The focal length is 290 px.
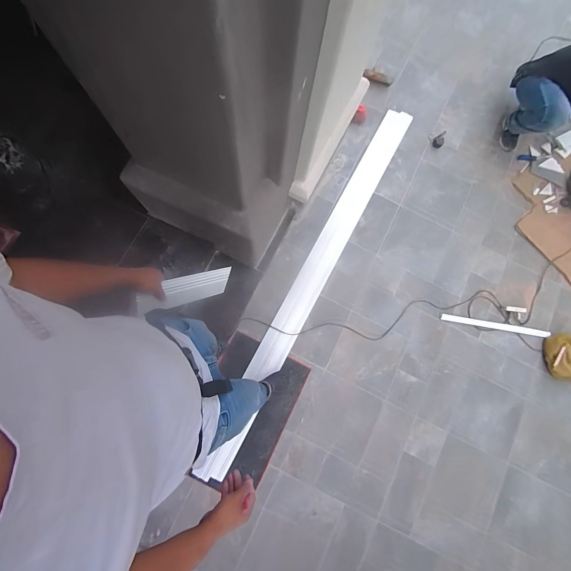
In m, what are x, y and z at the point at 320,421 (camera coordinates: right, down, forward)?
(0.207, 0.804, 1.686)

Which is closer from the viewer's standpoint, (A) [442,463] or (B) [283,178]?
(B) [283,178]

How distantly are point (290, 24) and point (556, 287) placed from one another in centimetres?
219.2

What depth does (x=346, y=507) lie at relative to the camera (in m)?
1.529

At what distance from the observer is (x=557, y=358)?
1712 mm

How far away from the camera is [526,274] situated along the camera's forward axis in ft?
6.100

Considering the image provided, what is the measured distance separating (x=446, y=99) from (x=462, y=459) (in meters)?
2.403

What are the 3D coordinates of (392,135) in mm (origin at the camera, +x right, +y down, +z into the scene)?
(754, -1051, 2010)

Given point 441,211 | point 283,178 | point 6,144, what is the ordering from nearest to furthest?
point 283,178, point 6,144, point 441,211

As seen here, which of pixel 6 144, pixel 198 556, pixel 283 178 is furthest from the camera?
pixel 6 144

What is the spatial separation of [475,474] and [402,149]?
2040 millimetres

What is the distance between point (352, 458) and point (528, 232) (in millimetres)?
1862

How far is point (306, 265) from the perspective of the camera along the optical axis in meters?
1.804

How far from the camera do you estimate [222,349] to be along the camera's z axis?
59.71 inches

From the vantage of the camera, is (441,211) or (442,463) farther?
(441,211)

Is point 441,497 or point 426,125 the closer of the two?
point 441,497

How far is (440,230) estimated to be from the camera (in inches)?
75.63

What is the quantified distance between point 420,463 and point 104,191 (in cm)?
231.7

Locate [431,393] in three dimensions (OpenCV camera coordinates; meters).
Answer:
(0.876, 0.650, 1.714)

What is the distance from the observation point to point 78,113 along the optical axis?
186.5cm

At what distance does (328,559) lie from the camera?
1.456 m

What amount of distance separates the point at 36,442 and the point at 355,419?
5.639ft

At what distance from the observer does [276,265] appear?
6.150 feet
